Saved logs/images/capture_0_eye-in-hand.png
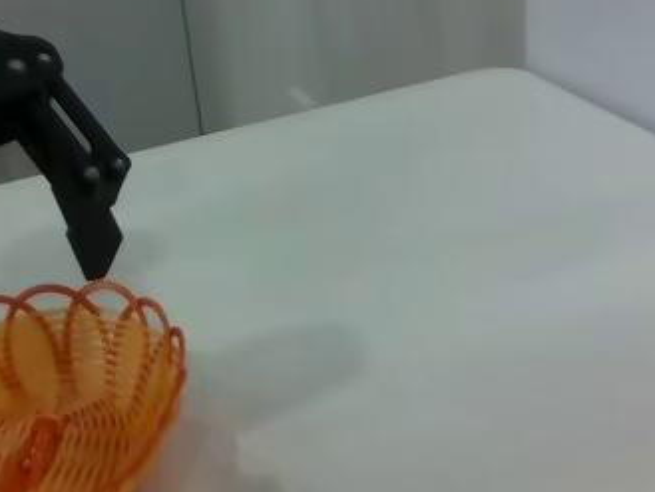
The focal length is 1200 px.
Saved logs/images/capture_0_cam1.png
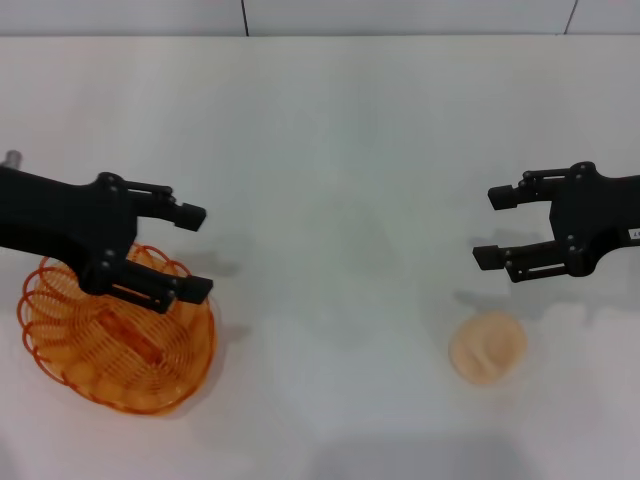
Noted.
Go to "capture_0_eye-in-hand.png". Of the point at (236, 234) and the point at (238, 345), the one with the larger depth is the point at (236, 234).
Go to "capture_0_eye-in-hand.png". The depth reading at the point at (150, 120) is 235.0 cm.
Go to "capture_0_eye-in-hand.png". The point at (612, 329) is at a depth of 57.8 cm.
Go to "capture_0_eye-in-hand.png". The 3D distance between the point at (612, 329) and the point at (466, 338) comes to 6.7 cm.
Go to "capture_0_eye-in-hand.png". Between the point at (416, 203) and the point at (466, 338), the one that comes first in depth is the point at (466, 338).
